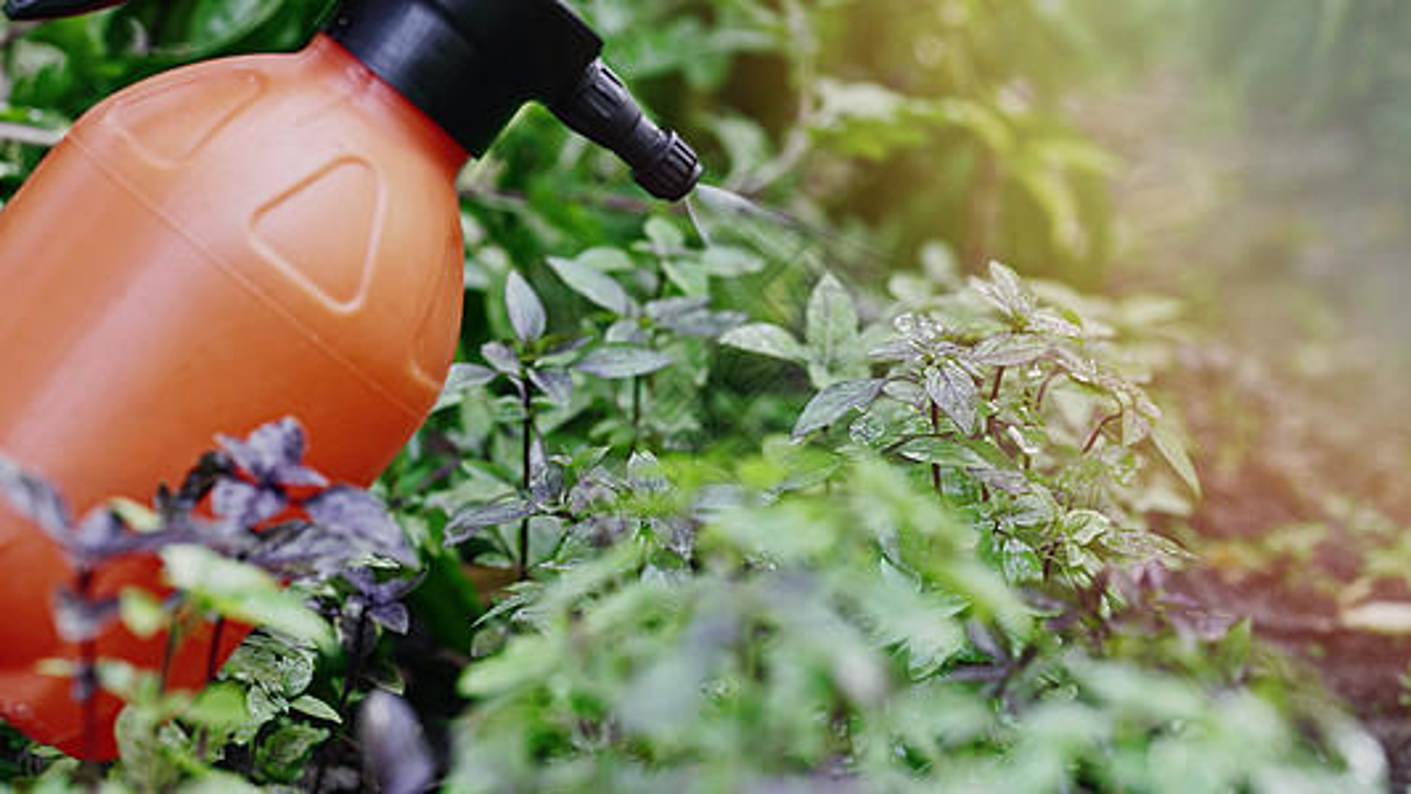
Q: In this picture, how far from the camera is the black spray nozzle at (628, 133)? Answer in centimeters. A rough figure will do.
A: Around 58 centimeters.
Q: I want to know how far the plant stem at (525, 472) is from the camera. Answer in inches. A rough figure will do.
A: Around 25 inches.
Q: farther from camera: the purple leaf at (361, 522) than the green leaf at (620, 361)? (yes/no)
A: No.
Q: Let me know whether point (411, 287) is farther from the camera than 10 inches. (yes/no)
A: Yes.
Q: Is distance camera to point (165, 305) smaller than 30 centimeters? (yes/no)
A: No.
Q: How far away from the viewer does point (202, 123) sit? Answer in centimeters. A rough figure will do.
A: Around 53 centimeters.
